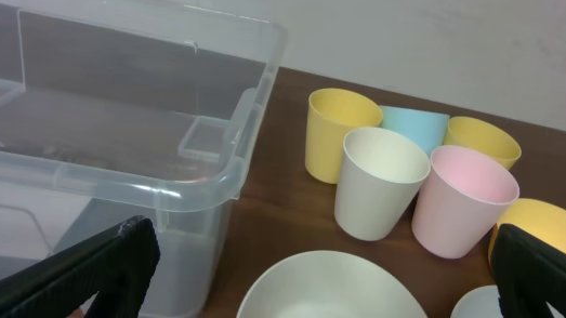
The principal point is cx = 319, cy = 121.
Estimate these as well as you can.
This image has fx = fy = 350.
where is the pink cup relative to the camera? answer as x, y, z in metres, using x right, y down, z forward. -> (0.117, 0.059, 0.270)
